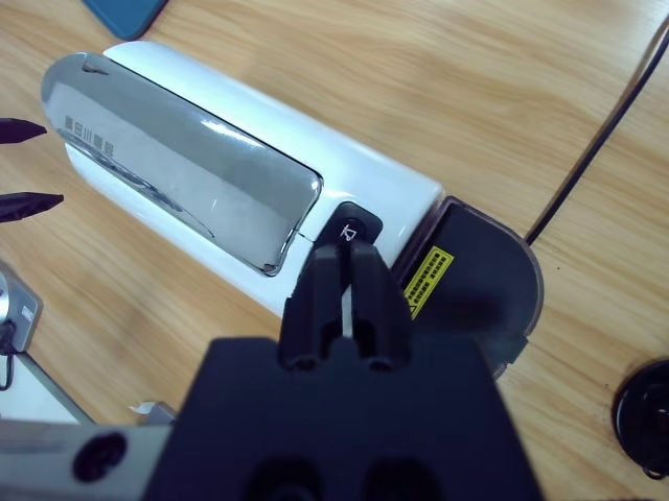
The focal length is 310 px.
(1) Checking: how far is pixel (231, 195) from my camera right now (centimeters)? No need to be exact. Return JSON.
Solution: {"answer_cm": 13}
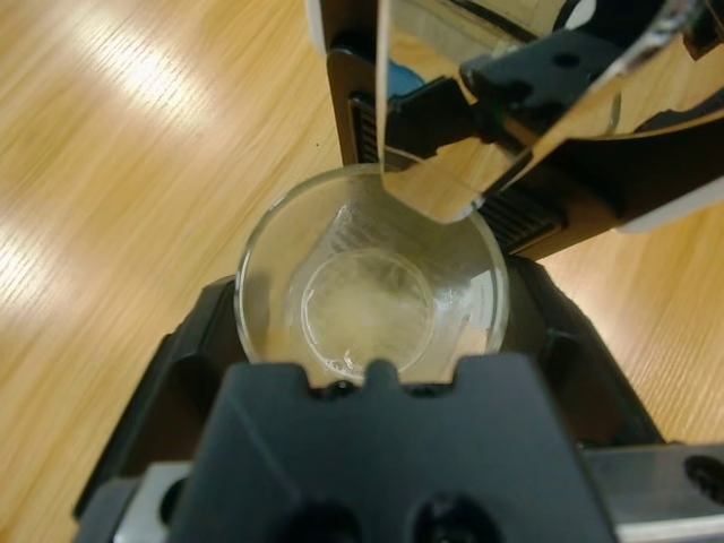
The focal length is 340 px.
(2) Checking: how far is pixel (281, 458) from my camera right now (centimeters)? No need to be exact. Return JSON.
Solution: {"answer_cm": 5}
